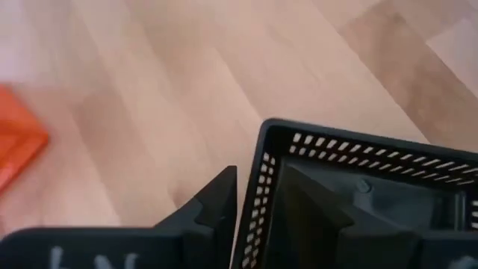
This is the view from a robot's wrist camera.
Would a move to the left bring the gripper in line with the black basket at (426, 165)? Reply YES or NO. -> NO
What's the distance to the black basket at (426, 165) from the camera position? A rough figure will do. Don't use digits. -> Fourteen centimetres
Along the approach axis only, how far from the fingertips to the orange basket at (24, 135)? A rough figure will do. Don't use digits. -> Eight centimetres
Which way should the end effector shift to line up with the orange basket at (24, 135), left or right? -> Left
